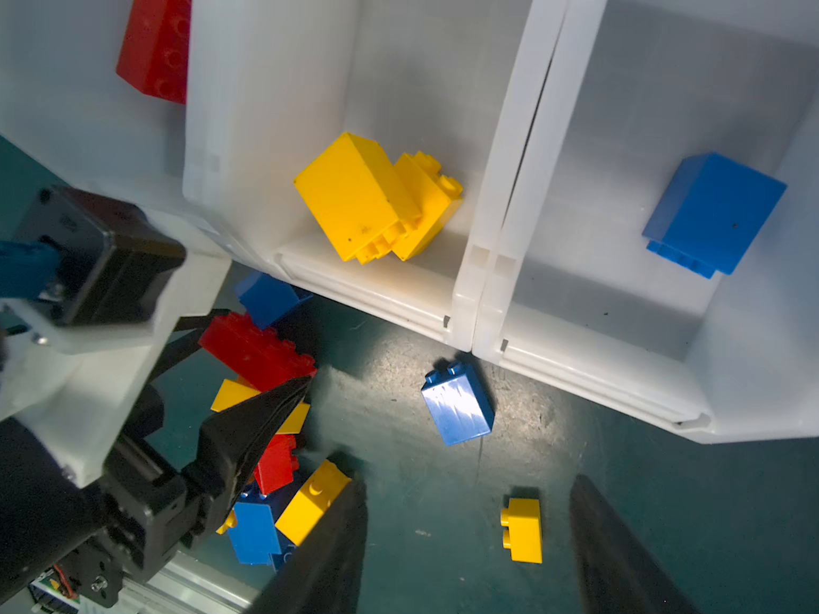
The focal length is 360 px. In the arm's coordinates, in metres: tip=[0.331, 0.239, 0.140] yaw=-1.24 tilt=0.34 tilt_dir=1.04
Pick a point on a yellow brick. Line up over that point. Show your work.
Yellow brick: at (349, 187)
Spot straight below the gripper: (495, 367)
Error right in the image ≈ -0.058 m
Error up in the image ≈ 0.079 m
Image right, in the arm's axes = (cos(yaw), sin(yaw)) = (cos(-1.24), sin(-1.24)) = (0.325, -0.946)
Image up, in the arm's axes = (-sin(yaw), cos(yaw)) = (0.946, 0.325)
Move = error right × image right + error up × image up = -0.058 × (0.325, -0.946) + 0.079 × (0.946, 0.325) = (0.056, 0.081) m
New position = tip + move = (0.331, 0.239) + (0.056, 0.081) = (0.387, 0.320) m
Length of the move = √(0.056² + 0.081²) = 0.098 m
Lined up to begin with (within 0.02 m)? 0.098 ≥ 0.02, so no
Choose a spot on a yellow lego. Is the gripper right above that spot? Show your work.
Yellow lego: at (519, 516)
Spot straight below the gripper: (495, 367)
Error right in the image ≈ 0.014 m
Error up in the image ≈ -0.105 m
Image right, in the arm's axes = (cos(yaw), sin(yaw)) = (cos(-1.24), sin(-1.24)) = (0.325, -0.946)
Image up, in the arm's axes = (-sin(yaw), cos(yaw)) = (0.946, 0.325)
Move = error right × image right + error up × image up = 0.014 × (0.325, -0.946) + (-0.105) × (0.946, 0.325) = (-0.095, -0.047) m
New position = tip + move = (0.331, 0.239) + (-0.095, -0.047) = (0.236, 0.192) m
Length of the move = √((-0.095)² + (-0.047)²) = 0.106 m
Lined up (within 0.02 m)? 0.106 ≥ 0.02, so no
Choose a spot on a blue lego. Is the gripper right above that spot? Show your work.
Blue lego: at (718, 200)
Spot straight below the gripper: (495, 367)
Error right in the image ≈ 0.091 m
Error up in the image ≈ 0.073 m
Image right, in the arm's axes = (cos(yaw), sin(yaw)) = (cos(-1.24), sin(-1.24)) = (0.325, -0.946)
Image up, in the arm's axes = (-sin(yaw), cos(yaw)) = (0.946, 0.325)
Move = error right × image right + error up × image up = 0.091 × (0.325, -0.946) + 0.073 × (0.946, 0.325) = (0.099, -0.062) m
New position = tip + move = (0.331, 0.239) + (0.099, -0.062) = (0.430, 0.177) m
Length of the move = √(0.099² + (-0.062)²) = 0.117 m
Lined up (within 0.02 m)? 0.117 ≥ 0.02, so no
